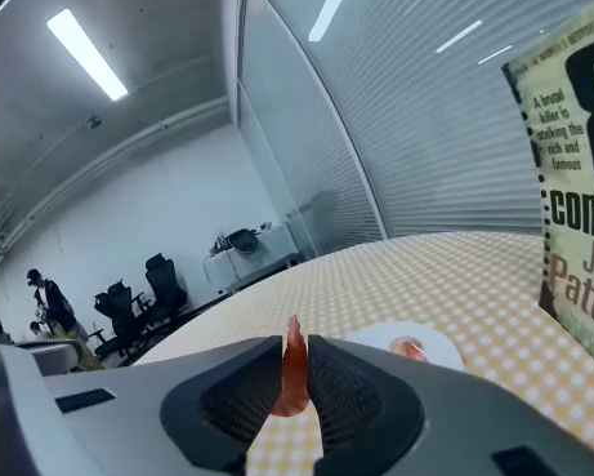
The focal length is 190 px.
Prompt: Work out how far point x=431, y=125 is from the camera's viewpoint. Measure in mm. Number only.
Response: 425

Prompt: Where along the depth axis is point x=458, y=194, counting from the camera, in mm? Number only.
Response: 444

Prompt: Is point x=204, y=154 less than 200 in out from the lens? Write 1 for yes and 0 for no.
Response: 1

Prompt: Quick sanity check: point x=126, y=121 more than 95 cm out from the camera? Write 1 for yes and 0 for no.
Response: 1

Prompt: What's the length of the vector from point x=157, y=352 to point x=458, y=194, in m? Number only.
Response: 0.953

